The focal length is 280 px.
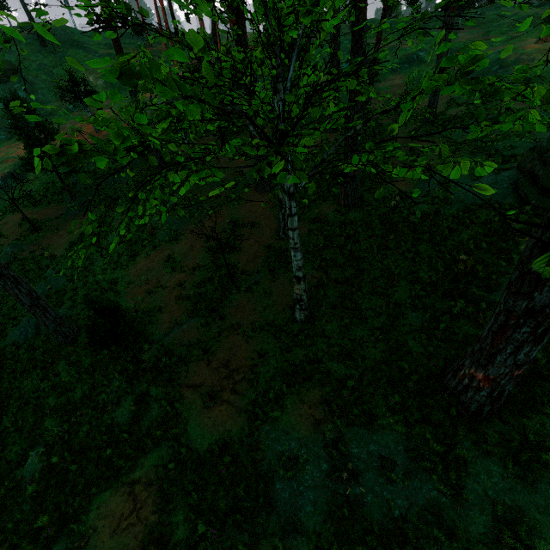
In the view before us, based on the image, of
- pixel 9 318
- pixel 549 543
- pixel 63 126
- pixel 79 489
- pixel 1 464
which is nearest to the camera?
pixel 549 543

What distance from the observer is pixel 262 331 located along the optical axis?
35.2 ft

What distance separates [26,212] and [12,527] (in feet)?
94.8

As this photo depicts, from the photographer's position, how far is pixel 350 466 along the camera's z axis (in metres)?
6.79

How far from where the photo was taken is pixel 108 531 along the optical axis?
7355 millimetres

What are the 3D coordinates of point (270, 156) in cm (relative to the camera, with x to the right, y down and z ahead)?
(-9, -231, 538)

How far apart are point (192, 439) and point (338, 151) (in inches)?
935

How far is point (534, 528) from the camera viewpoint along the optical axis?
17.8 feet

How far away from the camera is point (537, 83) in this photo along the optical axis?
24.7 meters

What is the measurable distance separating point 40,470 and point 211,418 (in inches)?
241

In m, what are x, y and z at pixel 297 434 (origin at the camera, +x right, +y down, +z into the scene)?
(0.63, 4.38, 7.56)

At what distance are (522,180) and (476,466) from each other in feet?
37.1

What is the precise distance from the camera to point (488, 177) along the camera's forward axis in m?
13.6

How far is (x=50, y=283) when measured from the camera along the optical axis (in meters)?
18.5

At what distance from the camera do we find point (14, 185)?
30.2 metres

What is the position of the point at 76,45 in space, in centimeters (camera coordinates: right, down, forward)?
(-3948, -4582, 5481)

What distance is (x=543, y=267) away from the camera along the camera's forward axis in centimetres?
251

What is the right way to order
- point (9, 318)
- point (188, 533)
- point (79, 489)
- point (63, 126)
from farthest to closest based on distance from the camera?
point (63, 126) → point (9, 318) → point (79, 489) → point (188, 533)

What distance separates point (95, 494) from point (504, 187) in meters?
18.8

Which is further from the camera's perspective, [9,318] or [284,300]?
[9,318]

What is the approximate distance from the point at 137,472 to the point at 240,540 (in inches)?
142

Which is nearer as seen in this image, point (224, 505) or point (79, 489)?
point (224, 505)

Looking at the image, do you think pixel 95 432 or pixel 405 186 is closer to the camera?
pixel 95 432
